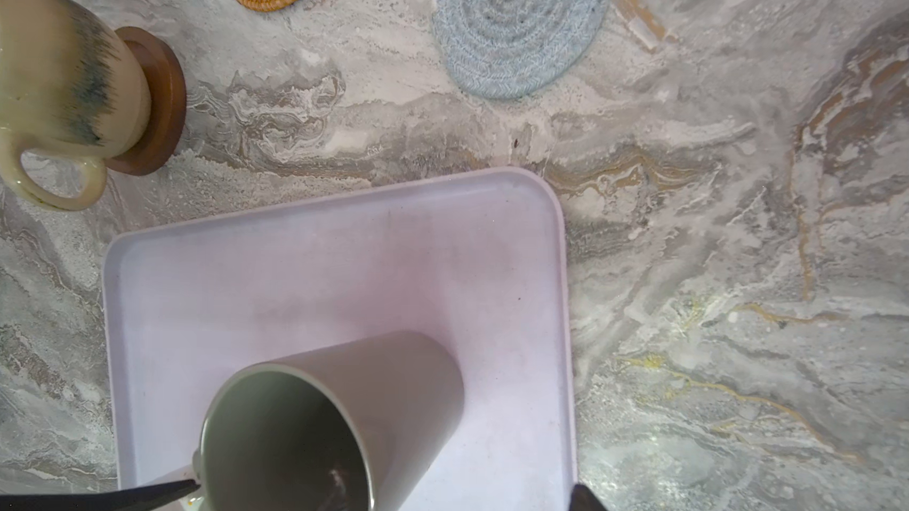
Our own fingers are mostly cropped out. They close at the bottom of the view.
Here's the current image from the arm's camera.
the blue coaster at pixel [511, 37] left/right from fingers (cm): right by 3.2
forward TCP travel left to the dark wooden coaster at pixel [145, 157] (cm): 24.9
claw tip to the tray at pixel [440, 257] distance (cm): 15.7
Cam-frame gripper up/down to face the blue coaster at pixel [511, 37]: up
